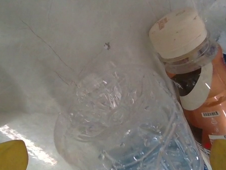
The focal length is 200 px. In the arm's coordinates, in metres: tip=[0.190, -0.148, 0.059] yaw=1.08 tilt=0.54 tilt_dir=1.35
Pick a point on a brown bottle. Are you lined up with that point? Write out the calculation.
Brown bottle: at (210, 100)
Spot straight below the gripper: (84, 112)
Offset right in the image ≈ 0.069 m
Offset up in the image ≈ 0.009 m
Image right, in the arm's axes = (cos(yaw), sin(yaw)) = (cos(1.08), sin(1.08)) = (0.471, 0.882)
Image up, in the arm's axes = (-sin(yaw), cos(yaw)) = (-0.882, 0.471)
Move = offset right * image right + offset up * image up = 0.069 * (0.471, 0.882) + 0.009 * (-0.882, 0.471) = (0.025, 0.065) m
Goal = tip + move = (0.190, -0.148) + (0.025, 0.065) = (0.215, -0.083) m
Distance to move = sqrt(0.025^2 + 0.065^2) = 0.070 m
Lined up (within 0.02 m)? 0.070 >= 0.02, so no
